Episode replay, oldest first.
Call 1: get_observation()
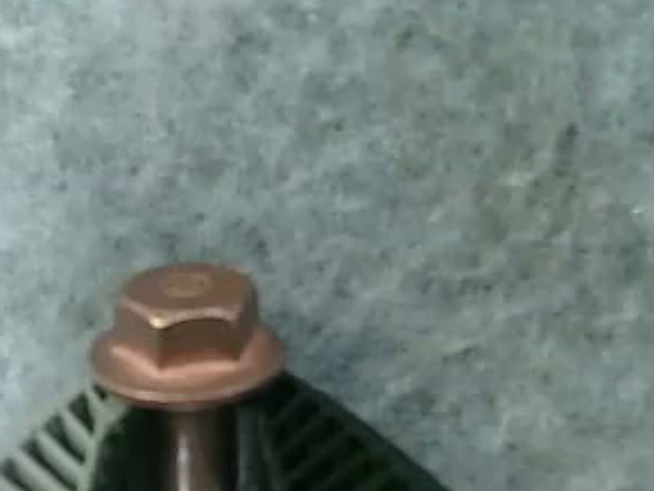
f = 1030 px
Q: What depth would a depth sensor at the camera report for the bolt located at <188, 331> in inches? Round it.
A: roughly 4 in
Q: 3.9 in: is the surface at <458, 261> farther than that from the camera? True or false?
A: true
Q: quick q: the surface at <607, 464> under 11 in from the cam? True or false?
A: true
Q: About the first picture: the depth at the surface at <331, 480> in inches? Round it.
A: roughly 4 in
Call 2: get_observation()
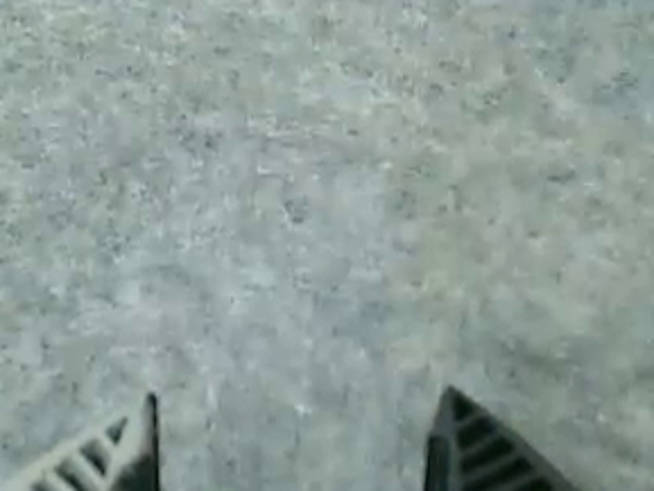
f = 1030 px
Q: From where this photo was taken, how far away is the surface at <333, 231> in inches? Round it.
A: roughly 8 in
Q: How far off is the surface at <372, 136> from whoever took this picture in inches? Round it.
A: roughly 8 in
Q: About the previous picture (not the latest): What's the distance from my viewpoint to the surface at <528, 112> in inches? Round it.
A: roughly 5 in
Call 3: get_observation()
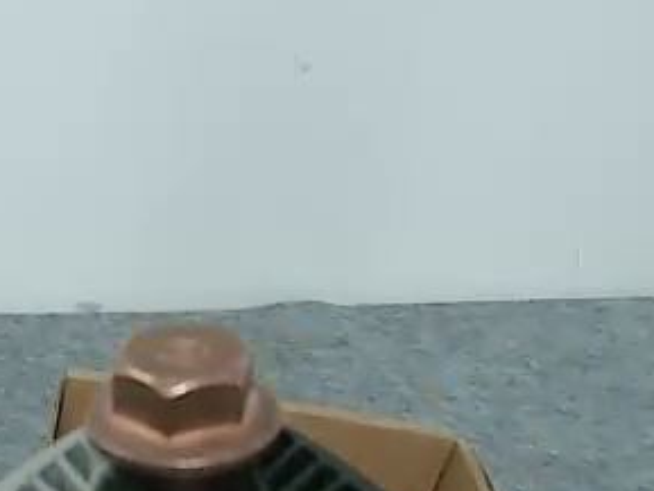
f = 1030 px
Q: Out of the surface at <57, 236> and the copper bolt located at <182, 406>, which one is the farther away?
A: the surface at <57, 236>
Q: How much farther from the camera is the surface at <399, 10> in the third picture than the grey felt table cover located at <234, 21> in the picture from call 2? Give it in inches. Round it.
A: 17 in
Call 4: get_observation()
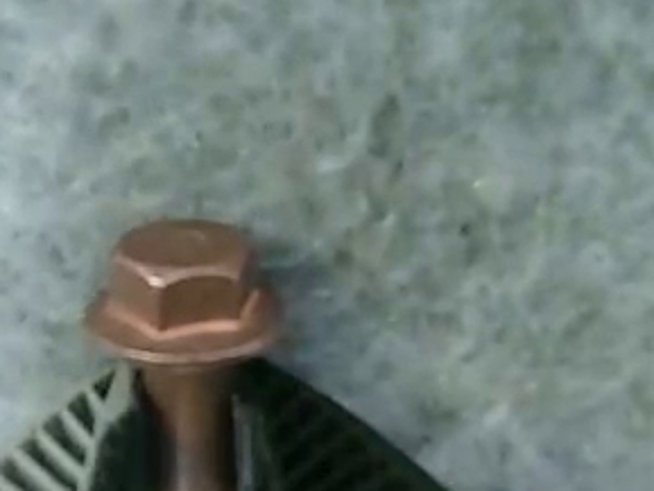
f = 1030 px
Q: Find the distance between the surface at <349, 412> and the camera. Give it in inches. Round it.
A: roughly 4 in
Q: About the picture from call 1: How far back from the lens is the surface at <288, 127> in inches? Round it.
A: roughly 5 in
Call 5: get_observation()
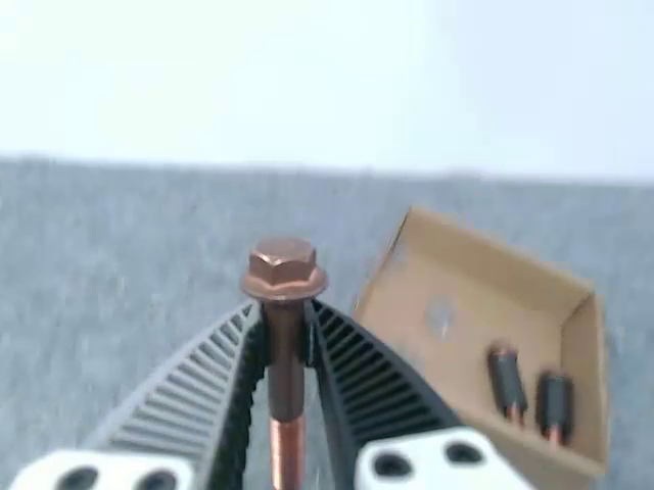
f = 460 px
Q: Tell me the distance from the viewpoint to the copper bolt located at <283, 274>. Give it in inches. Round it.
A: roughly 4 in
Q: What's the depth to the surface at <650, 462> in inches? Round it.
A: roughly 11 in
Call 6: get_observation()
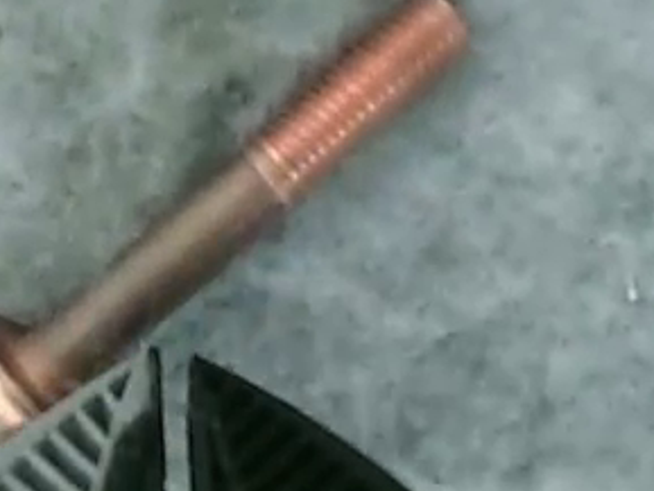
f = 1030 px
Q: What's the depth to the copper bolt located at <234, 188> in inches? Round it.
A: roughly 5 in
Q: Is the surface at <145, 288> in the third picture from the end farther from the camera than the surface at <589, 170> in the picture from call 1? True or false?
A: false
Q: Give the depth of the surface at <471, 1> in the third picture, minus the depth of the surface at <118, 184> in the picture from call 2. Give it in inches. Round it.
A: 18 in
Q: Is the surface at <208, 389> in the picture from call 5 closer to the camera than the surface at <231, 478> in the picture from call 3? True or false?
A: true
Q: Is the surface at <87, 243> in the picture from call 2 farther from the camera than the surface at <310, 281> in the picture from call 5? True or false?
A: true
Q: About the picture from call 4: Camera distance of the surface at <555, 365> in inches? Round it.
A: roughly 5 in
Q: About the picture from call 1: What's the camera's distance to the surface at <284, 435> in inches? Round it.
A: roughly 4 in
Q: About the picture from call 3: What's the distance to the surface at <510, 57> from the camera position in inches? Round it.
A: roughly 27 in
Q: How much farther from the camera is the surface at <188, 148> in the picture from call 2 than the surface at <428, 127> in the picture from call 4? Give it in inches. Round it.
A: 3 in
